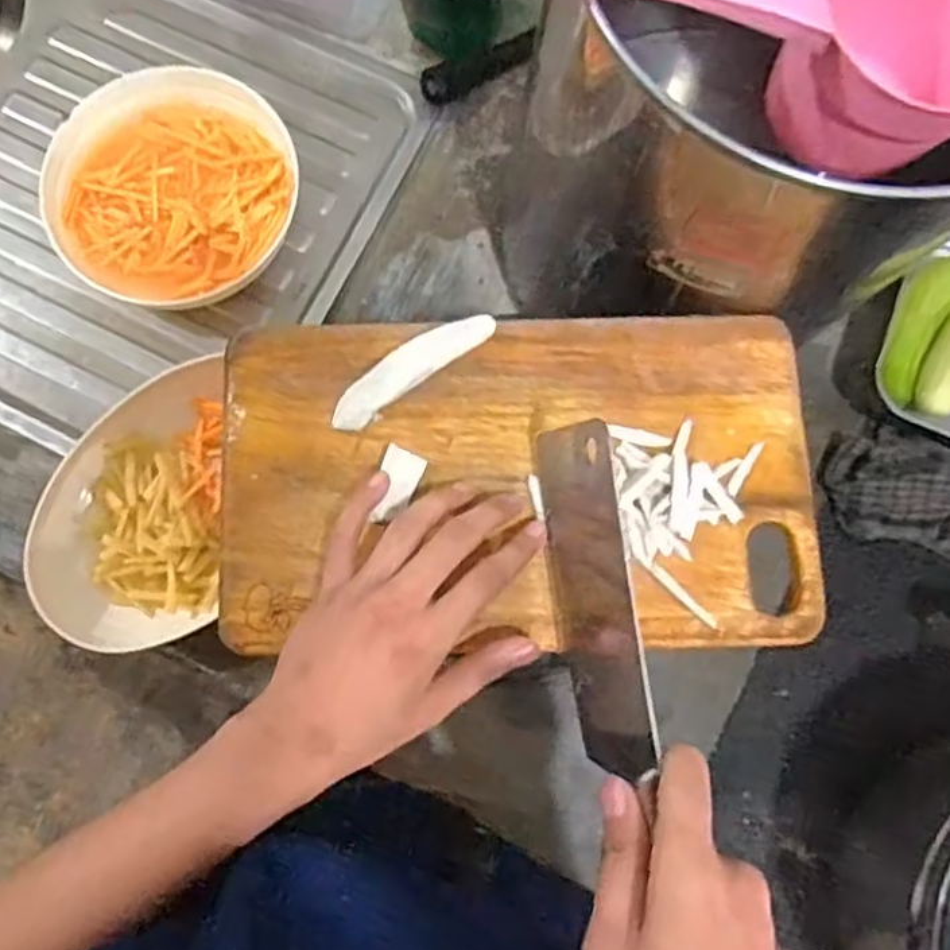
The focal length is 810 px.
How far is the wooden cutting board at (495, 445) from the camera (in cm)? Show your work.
Edge pixels: (221, 490), (812, 479)
Real size: about 31.5 cm
Size in pixels = sqrt((812 - 221)^2 + (490 - 479)^2) = 591 px
Depth = focal length * real size / size in pixels = 810 * 31.5 / 591 = 43.2 cm
